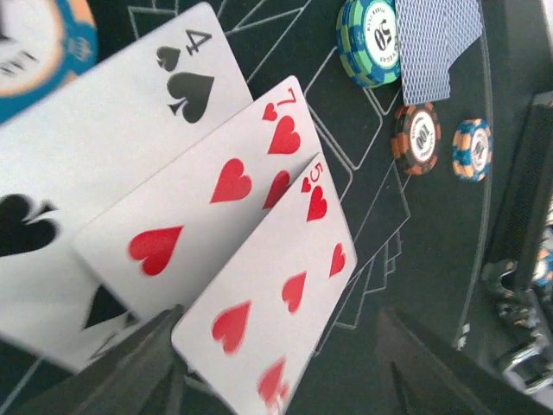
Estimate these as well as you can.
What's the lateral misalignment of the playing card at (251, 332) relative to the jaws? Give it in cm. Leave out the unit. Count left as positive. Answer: 1.0
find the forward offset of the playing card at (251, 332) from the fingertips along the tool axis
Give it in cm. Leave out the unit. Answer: 0.5
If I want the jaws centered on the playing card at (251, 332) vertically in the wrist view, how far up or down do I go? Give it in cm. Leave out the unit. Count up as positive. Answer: -0.8
